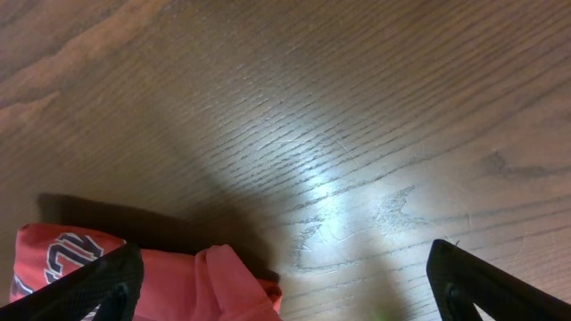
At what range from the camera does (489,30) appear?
16.4 cm

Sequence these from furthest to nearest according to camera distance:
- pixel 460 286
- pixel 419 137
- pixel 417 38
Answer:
pixel 419 137 > pixel 417 38 > pixel 460 286

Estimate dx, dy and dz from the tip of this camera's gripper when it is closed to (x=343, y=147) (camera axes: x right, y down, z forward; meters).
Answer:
(0.043, -0.043, 0.107)

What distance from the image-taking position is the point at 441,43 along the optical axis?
0.552 ft

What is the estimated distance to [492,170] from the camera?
20.0 cm

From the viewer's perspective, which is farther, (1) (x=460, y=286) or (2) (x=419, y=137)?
(2) (x=419, y=137)

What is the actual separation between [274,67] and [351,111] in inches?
2.28

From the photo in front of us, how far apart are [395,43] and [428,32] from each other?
0.062 ft

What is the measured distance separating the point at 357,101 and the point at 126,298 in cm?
16.0

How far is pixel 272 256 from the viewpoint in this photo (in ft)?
0.817

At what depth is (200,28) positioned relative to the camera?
17.6 centimetres

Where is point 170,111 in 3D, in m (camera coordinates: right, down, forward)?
(-0.078, -0.033, 0.201)

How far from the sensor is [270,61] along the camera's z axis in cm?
18.1

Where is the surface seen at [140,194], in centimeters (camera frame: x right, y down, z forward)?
(-11.5, 2.9, 23.4)

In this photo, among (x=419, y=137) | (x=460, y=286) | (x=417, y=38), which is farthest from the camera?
(x=419, y=137)

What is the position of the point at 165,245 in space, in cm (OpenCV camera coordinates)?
(-10.4, 7.6, 25.5)

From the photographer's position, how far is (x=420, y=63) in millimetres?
174

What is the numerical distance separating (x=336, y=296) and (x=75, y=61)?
0.910ft

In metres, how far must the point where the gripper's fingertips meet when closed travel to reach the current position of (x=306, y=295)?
0.196

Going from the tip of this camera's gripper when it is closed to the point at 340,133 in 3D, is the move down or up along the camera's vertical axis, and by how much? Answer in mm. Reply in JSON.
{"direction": "up", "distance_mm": 53}

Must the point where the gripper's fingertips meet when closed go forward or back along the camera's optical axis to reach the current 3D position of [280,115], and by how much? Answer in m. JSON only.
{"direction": "forward", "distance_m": 0.101}

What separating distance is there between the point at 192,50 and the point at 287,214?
136 millimetres

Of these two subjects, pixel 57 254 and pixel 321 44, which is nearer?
pixel 321 44

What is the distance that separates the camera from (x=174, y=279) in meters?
0.222

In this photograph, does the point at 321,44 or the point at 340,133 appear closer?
the point at 321,44

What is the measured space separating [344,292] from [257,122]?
174 millimetres

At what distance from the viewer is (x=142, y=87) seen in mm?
195
